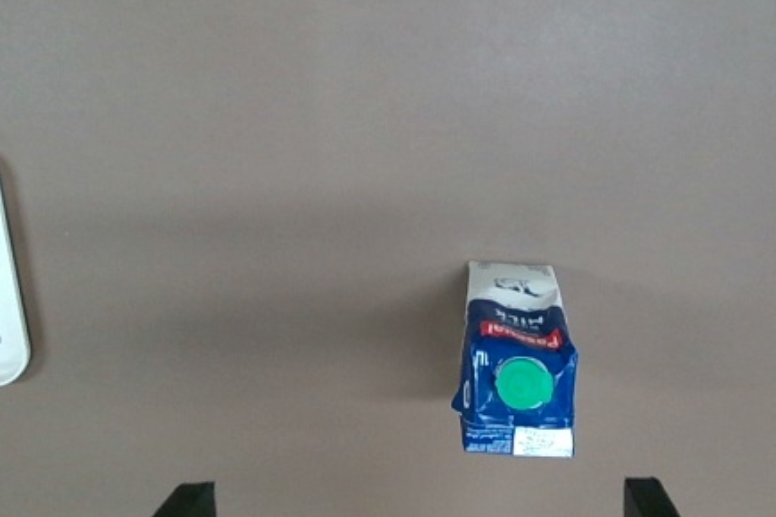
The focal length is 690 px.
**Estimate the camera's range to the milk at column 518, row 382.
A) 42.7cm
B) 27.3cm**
A)

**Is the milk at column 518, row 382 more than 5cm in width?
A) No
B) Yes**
B)

